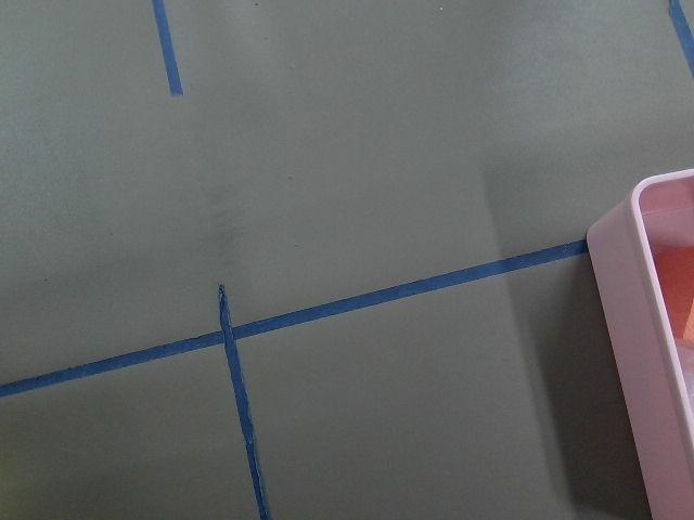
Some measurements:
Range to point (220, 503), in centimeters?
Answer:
38.8 cm
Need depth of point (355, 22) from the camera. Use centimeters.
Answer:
41.6 cm
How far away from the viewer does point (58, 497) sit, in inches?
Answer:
15.9 in
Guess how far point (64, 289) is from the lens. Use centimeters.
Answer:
42.1 cm
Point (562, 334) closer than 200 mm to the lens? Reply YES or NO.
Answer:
NO
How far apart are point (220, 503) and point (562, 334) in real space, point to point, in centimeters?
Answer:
28.8 cm
